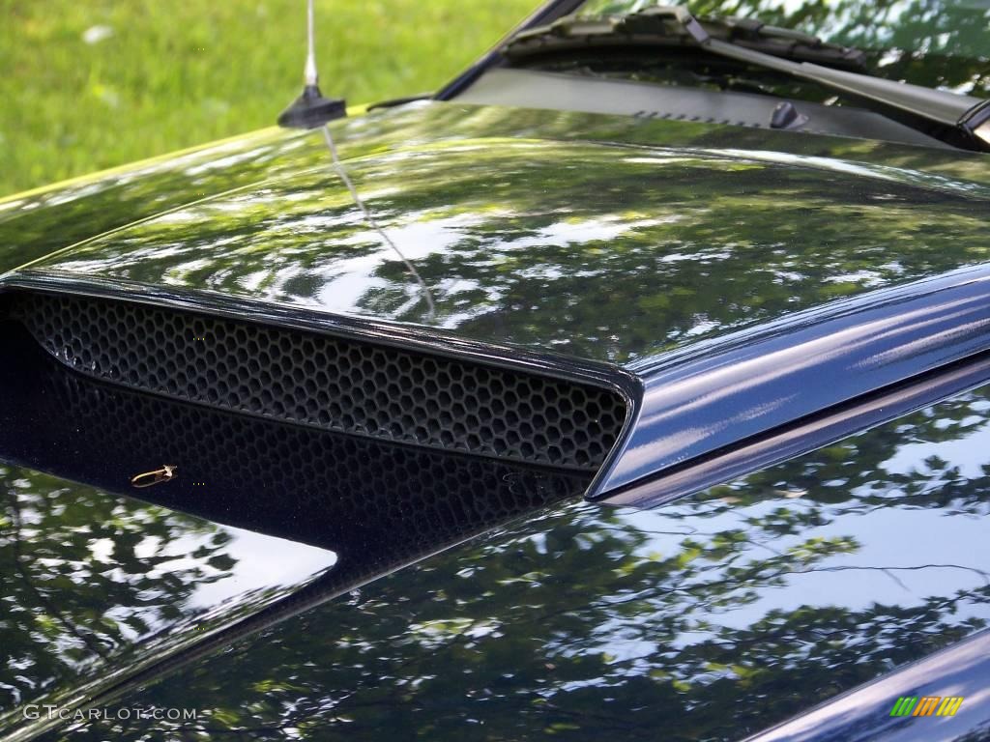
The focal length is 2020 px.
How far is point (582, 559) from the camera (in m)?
1.50
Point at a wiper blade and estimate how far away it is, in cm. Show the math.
Position in the image: (677, 37)
Edge pixels: (517, 34), (864, 54)
Apparent span = sqrt((864 - 517)^2 + (54 - 34)^2) = 348 px
Actual span ≈ 42.0 cm
Depth = focal length * actual span / apparent span = 2020 * 42.0 / 348 = 243.8 cm
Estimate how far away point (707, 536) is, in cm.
151.2
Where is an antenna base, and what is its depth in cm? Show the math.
Position in the image: (312, 110)
Edge pixels: (278, 118), (344, 103)
Apparent span = sqrt((344 - 278)^2 + (118 - 103)^2) = 68 px
Actual span ≈ 8.9 cm
Depth = focal length * actual span / apparent span = 2020 * 8.9 / 68 = 264.4 cm
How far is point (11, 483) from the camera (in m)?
1.76
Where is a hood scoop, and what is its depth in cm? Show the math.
Position in the image: (328, 381)
Edge pixels: (11, 312), (615, 436)
Apparent span = sqrt((615 - 11)^2 + (436 - 312)^2) = 617 px
Actual span ≈ 55.3 cm
Depth = focal length * actual span / apparent span = 2020 * 55.3 / 617 = 181.0 cm
